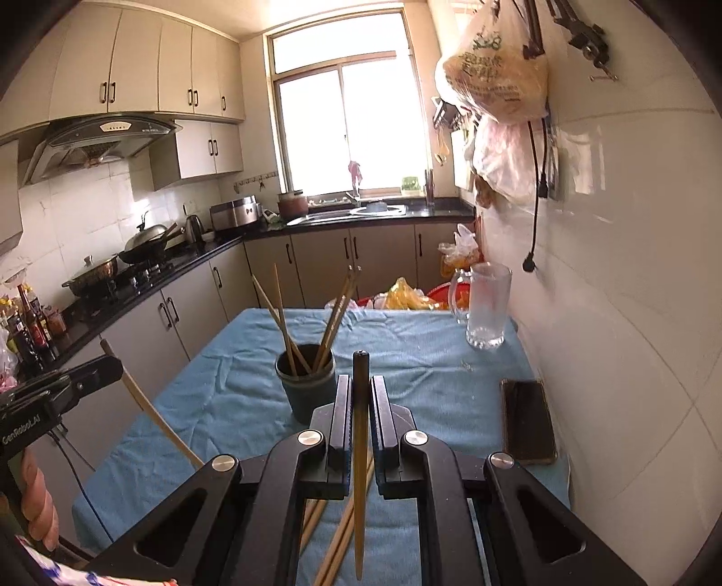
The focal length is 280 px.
estimated 3D distance, the point at x=407, y=165 to the point at x=436, y=164 (feet): 1
the point at x=220, y=422 to the point at x=314, y=121 dist (feet): 7
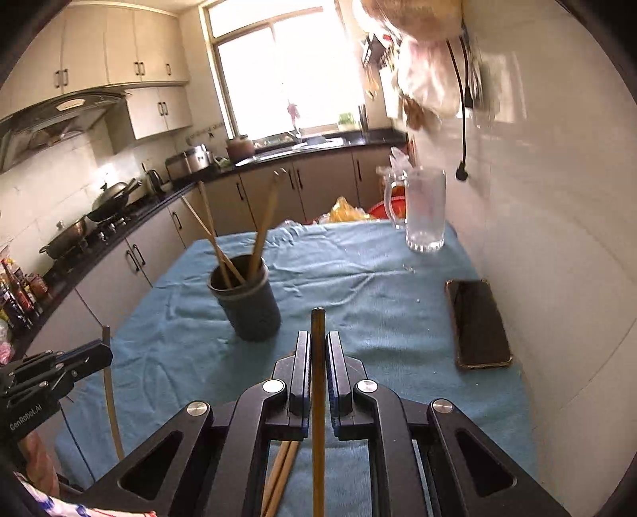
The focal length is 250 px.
estimated 3D distance, the point at x=345, y=259 to the point at x=356, y=98 (feet): 6
the point at x=221, y=128 to the point at x=282, y=129 dist (feet): 2
